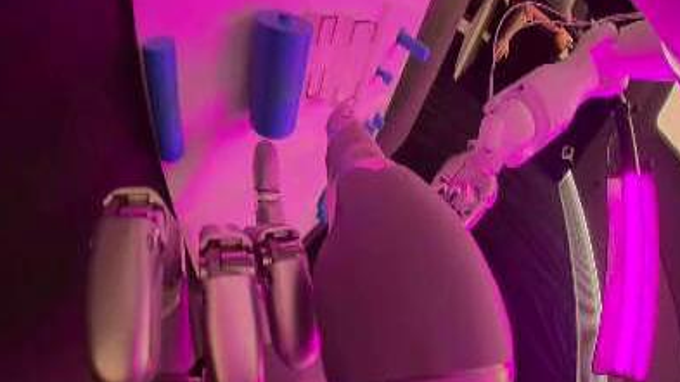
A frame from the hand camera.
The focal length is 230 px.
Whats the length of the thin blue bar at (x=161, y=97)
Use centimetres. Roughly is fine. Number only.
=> 5
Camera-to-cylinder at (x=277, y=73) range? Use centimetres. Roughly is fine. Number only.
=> 12
